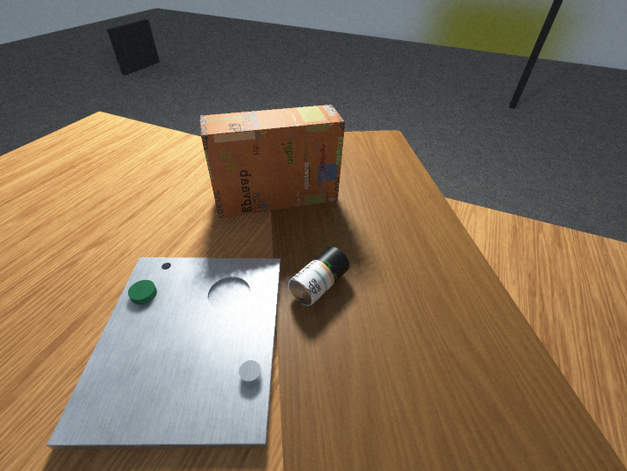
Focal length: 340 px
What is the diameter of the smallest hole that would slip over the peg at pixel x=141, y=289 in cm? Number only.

2.5

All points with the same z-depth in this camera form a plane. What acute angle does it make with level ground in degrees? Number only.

47

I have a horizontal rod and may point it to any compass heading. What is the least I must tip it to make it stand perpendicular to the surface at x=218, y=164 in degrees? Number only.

0

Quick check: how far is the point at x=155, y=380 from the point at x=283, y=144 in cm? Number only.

27.0

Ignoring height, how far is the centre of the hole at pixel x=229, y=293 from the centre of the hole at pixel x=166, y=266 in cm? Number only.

8.2

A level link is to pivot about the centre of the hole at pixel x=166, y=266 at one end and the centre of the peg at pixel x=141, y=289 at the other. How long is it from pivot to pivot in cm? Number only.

3.9

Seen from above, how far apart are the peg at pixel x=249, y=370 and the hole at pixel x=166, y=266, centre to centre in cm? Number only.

16.0

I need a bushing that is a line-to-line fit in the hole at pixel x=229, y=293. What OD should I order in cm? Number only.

4.3

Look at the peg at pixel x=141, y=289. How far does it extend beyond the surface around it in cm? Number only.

0.8

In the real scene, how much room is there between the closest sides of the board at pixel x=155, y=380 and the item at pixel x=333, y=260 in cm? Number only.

1.2

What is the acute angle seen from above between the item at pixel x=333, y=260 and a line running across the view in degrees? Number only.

50

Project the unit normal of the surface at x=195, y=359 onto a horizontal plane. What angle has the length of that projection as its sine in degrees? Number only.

0

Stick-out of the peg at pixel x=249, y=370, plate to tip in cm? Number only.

0.8

